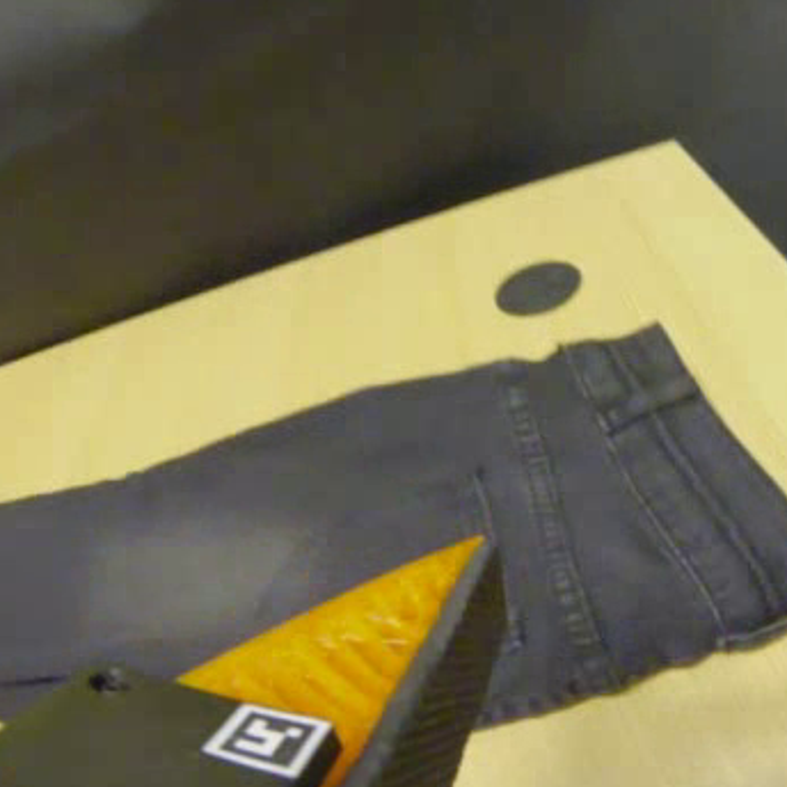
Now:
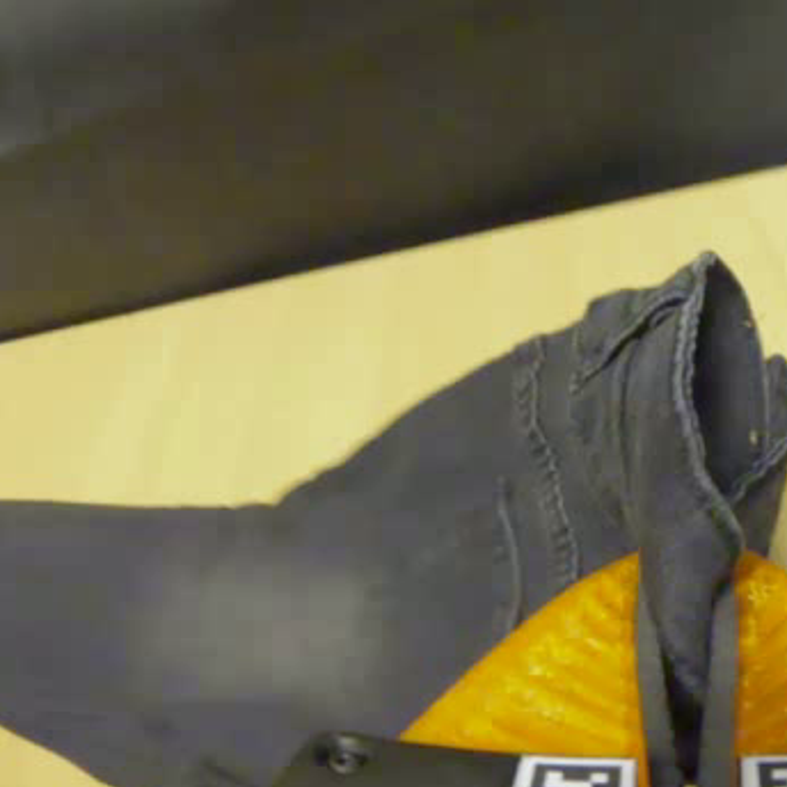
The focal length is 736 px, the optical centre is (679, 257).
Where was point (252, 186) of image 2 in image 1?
[169, 206]
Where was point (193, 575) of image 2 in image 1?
[135, 544]
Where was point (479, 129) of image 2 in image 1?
[365, 136]
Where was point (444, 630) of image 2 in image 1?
[351, 555]
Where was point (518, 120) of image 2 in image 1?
[399, 125]
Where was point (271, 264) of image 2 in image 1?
[192, 280]
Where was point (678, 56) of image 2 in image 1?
[536, 54]
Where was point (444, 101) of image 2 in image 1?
[332, 113]
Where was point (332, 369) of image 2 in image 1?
[250, 359]
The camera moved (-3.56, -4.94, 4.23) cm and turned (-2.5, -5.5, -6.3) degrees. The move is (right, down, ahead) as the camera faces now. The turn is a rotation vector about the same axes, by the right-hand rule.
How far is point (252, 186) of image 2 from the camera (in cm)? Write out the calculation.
Match in image 1: (169, 206)
Lens distortion: too large to triangulate
Estimated depth ≈ 46.0 cm
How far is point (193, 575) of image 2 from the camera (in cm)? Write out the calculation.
Match in image 1: (135, 544)
Lens distortion: too large to triangulate
Estimated depth ≈ 26.9 cm
